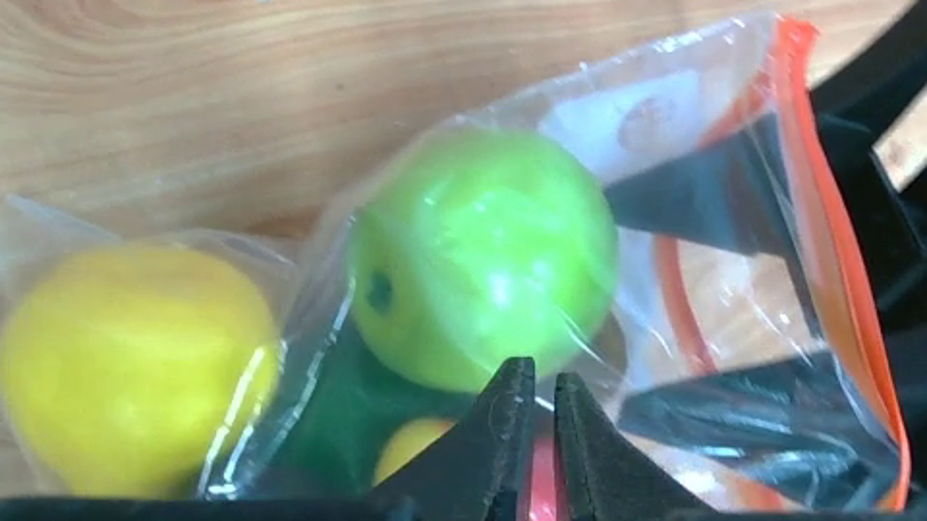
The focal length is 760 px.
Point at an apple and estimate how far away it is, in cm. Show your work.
Position in the image: (483, 246)
Edge pixels: (348, 260), (617, 260)
Size in pixels = 617 - 348 = 269 px
Real size: about 7.2 cm
Depth = focal length * real size / size in pixels = 760 * 7.2 / 269 = 20.3 cm
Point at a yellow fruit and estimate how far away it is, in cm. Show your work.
Position in the image: (136, 359)
Edge pixels: (58, 267), (210, 446)
Size in pixels = sqrt((210 - 58)^2 + (446 - 267)^2) = 235 px
Real size: about 5.9 cm
Depth = focal length * real size / size in pixels = 760 * 5.9 / 235 = 19.1 cm
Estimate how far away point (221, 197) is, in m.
0.263
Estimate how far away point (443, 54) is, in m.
0.318
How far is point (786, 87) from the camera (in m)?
0.197
